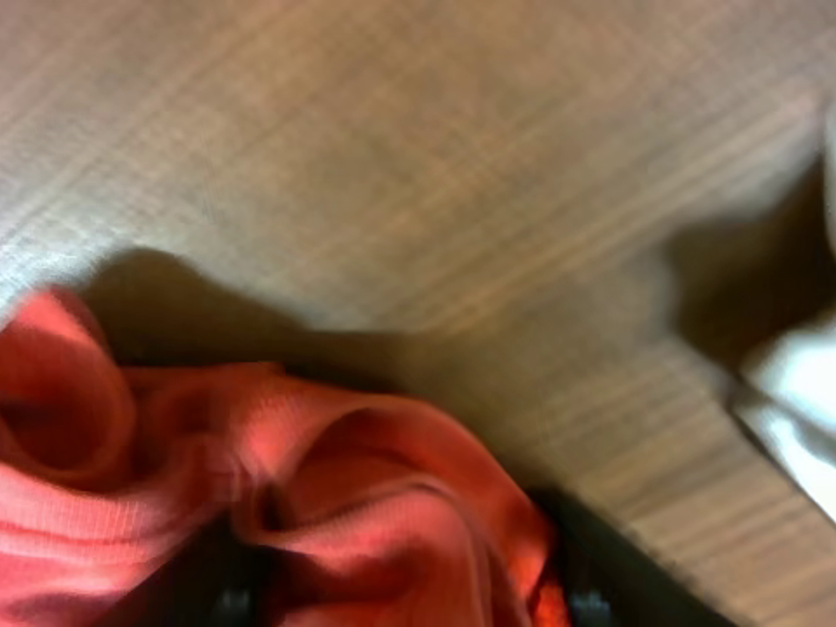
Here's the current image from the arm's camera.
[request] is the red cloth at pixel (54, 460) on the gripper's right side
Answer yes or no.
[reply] No.
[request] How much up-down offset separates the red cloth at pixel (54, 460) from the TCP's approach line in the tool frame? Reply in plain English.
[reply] Should be 1.8 cm up.
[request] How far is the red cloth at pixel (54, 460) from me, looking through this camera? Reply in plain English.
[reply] Close to 8.1 cm.
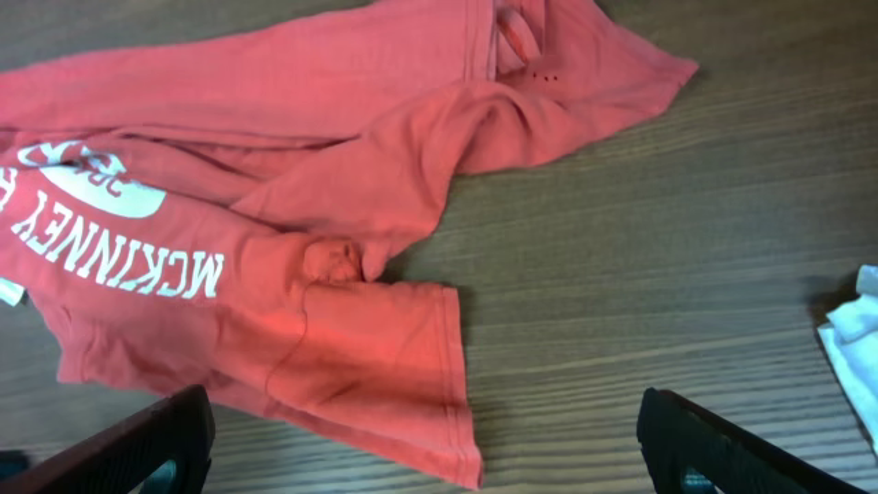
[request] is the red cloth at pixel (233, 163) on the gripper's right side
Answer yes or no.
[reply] No.
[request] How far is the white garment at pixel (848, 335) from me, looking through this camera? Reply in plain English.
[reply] Close to 24.5 cm.
